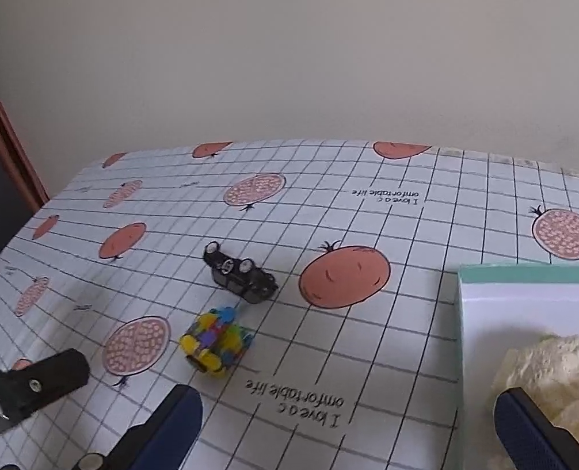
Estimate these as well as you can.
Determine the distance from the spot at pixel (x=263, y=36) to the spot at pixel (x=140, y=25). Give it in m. About 0.284 m.
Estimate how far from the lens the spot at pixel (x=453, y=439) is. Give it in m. About 0.154 m.
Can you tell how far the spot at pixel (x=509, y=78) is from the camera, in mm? About 320 mm.
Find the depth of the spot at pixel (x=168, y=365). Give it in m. About 0.248 m.
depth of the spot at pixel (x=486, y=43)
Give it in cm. About 31.2 cm.
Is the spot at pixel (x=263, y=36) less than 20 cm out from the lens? No.
